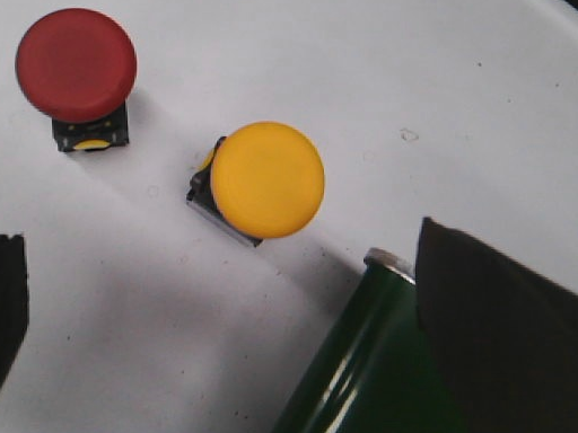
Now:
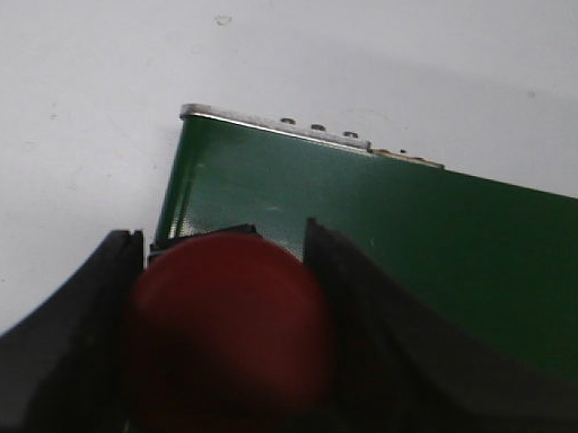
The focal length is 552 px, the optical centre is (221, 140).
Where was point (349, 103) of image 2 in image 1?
hidden
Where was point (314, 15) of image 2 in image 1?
[509, 173]
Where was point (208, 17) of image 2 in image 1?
[396, 127]
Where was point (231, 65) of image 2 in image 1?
[402, 192]
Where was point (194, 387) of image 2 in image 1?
out of view
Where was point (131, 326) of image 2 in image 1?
moved
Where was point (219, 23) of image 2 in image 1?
[406, 138]
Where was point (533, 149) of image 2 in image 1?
out of view
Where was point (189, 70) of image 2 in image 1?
[355, 177]
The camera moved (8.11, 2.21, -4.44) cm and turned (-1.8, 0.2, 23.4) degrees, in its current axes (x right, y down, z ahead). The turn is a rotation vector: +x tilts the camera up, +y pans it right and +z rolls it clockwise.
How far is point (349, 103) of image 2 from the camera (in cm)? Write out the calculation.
In image 1: hidden, so can't triangulate
Depth ≈ 31.1 cm
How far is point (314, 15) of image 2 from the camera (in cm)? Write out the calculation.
In image 1: (509, 173)
Lens distortion: small
Corrected for the turn = (509, 173) rotated by (1.8, -0.2, -23.4) degrees = (493, 39)
Parallax in x = 493 - 314 = 179 px
Pixels from centre = 493 - 221 = 272 px
Depth = (focal length × move right - pixels from centre × move ahead) / parallax = (552 × 8.11 - 272 × (-4.44)) / 179 = (4476.72 - (-1207.68)) / 179 = 5684.4 / 179 = 31.8 cm
